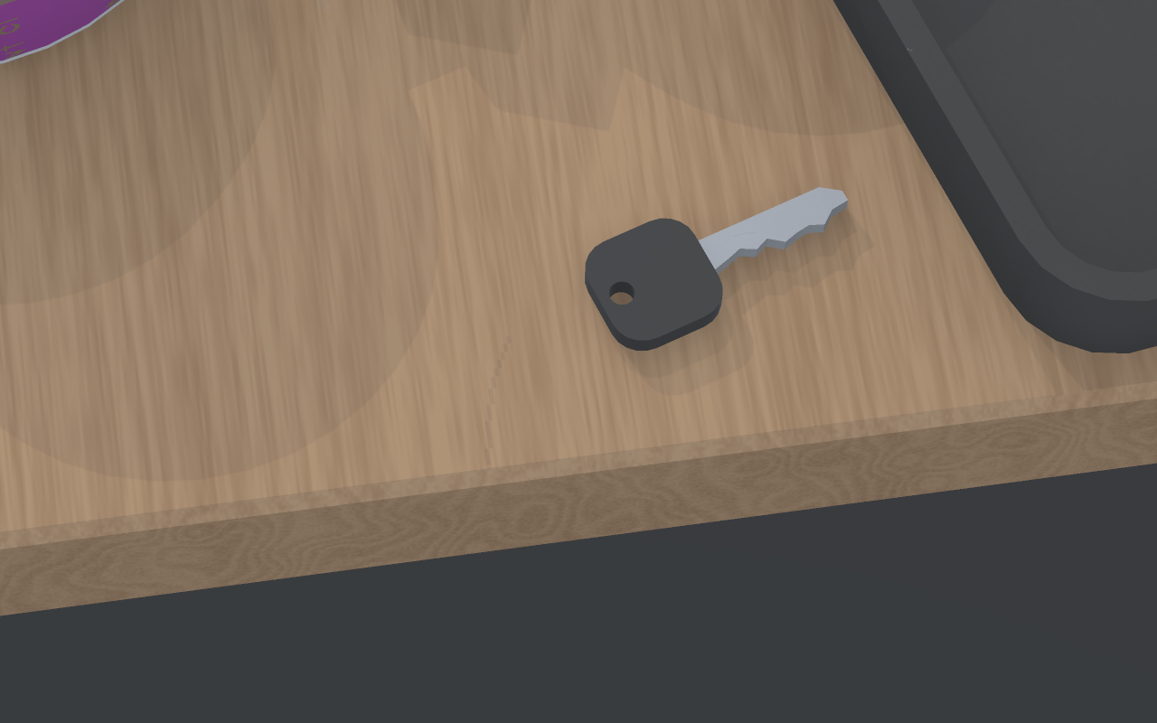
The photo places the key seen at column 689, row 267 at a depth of 0.556 meters.
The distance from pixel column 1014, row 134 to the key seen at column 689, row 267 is 0.057 meters.
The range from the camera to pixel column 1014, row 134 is 0.568 meters.
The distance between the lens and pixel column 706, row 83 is 0.575 meters.
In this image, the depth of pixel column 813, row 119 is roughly 0.572 meters.
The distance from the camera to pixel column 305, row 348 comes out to 0.553 meters.
